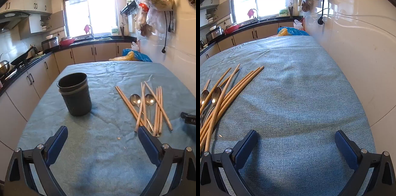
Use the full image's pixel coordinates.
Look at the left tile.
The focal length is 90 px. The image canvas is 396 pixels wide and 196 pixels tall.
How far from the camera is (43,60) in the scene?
44.17 inches

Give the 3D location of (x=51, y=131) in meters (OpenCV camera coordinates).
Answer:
(-0.132, 0.094, 0.224)

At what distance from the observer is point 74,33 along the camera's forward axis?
1715mm

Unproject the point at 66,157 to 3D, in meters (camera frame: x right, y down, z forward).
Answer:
(-0.072, 0.132, 0.166)

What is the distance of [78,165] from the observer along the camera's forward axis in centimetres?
15.3

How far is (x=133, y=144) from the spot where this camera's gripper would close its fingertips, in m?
0.11

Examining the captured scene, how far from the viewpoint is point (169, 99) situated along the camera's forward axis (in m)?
0.27

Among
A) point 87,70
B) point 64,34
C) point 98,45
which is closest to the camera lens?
point 87,70

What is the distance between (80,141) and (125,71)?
39.7 cm

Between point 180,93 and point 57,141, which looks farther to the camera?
point 180,93

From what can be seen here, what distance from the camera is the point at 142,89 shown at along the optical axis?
32.5 cm

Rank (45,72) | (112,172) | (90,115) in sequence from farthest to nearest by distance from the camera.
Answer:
1. (45,72)
2. (90,115)
3. (112,172)

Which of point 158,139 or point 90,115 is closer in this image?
point 158,139

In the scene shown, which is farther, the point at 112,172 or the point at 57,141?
the point at 112,172

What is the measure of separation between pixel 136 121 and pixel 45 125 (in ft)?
0.87

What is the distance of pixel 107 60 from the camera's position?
1.48 meters

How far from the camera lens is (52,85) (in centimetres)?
42.5

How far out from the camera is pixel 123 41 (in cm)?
124.1

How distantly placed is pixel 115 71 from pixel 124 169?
436 millimetres

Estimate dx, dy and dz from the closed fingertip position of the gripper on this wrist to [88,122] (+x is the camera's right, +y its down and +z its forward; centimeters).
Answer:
(-3.3, 2.6, 11.4)

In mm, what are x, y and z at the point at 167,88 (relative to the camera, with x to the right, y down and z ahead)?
(302, -47, 321)

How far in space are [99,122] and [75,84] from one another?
0.13m

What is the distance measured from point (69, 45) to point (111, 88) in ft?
5.19

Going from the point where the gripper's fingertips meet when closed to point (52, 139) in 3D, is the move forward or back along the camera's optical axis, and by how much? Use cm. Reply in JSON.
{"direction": "back", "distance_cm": 4.6}

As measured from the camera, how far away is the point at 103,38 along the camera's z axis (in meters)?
1.60

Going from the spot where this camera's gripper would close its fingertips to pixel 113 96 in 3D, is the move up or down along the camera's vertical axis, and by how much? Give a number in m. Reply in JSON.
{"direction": "up", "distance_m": 0.044}

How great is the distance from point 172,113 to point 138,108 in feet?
0.40
